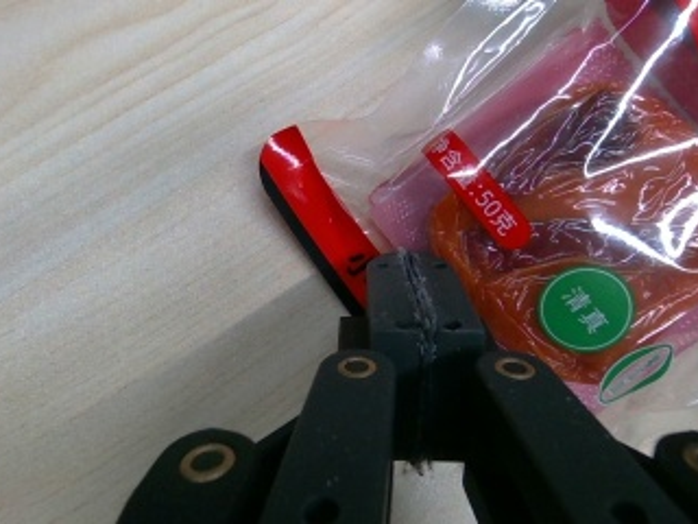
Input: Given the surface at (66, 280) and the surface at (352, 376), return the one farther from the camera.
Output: the surface at (66, 280)
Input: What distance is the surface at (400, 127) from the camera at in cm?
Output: 12.2 cm
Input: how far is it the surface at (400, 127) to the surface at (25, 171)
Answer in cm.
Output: 9.0 cm
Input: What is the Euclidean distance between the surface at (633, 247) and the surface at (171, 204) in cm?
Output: 11.1 cm
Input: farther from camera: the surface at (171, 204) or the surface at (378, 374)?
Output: the surface at (171, 204)
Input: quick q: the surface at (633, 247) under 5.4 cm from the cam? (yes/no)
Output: no
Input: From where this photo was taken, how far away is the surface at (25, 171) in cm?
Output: 11.2 cm
